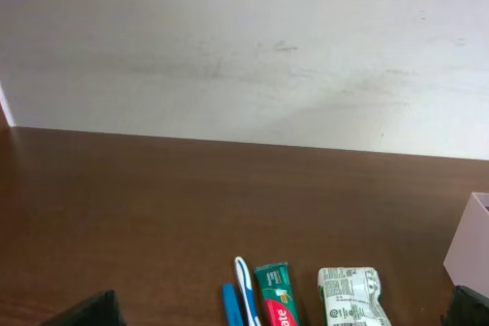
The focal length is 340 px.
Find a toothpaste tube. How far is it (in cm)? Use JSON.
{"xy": [271, 273], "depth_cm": 32.8}
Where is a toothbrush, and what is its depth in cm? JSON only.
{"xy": [243, 277], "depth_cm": 32.2}
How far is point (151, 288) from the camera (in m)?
0.318
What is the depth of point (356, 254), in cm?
37.6
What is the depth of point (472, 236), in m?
0.313
